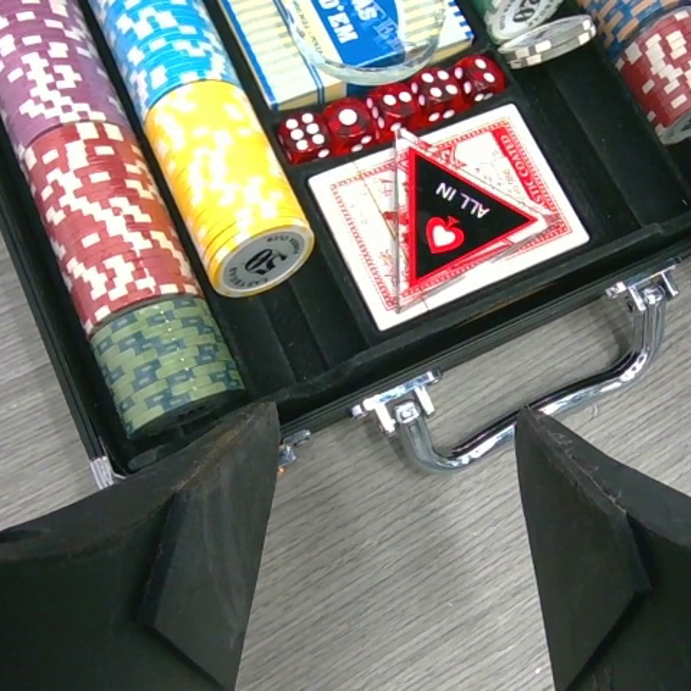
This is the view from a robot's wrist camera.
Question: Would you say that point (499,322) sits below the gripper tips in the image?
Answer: no

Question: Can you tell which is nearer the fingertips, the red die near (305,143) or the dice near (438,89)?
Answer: the red die

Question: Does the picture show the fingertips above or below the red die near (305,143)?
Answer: below

